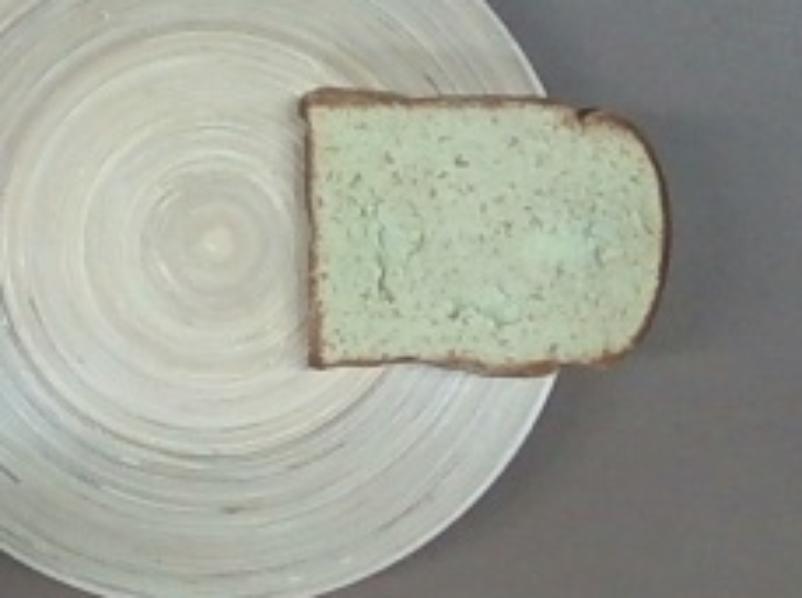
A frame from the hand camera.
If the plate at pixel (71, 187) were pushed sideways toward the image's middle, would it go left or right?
right
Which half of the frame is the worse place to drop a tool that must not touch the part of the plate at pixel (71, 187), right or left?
left
